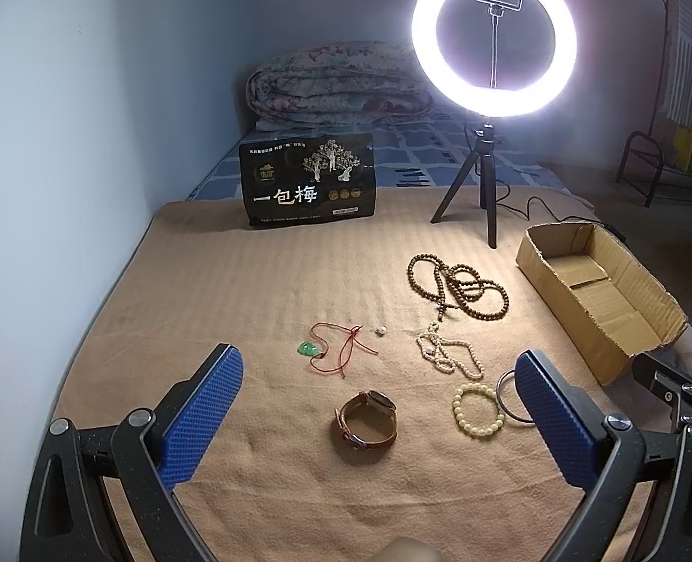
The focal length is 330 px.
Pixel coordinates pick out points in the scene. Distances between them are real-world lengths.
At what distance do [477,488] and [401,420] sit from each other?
10.4cm

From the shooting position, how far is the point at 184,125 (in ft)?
2.339

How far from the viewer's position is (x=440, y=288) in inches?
17.35

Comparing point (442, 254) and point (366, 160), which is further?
point (366, 160)

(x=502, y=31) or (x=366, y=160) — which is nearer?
(x=502, y=31)

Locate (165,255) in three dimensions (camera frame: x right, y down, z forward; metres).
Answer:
(-0.329, -0.041, 0.534)

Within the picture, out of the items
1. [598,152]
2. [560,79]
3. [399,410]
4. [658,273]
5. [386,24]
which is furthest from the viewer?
[598,152]

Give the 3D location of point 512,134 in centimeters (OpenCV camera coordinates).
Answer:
(96.2, -84.7, 160.0)

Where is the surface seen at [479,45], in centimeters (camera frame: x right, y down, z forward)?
(19.0, -34.5, 36.4)

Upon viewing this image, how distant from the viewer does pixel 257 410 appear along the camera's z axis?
320 millimetres

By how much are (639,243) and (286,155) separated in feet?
4.886

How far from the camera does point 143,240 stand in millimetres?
568

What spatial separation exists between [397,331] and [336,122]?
997mm

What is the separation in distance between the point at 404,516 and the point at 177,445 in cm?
24.5

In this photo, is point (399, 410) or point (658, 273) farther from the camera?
point (658, 273)

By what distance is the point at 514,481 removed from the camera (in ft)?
0.780

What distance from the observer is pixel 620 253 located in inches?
15.43

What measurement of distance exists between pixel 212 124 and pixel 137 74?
41.3 cm

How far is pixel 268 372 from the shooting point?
0.358 meters

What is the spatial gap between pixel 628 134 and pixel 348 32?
6.295 ft

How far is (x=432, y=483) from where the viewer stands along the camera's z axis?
0.827 ft

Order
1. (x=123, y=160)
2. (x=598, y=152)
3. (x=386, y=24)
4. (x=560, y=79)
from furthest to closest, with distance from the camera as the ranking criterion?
(x=598, y=152) > (x=386, y=24) > (x=123, y=160) > (x=560, y=79)

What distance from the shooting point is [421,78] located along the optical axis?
1.028 m
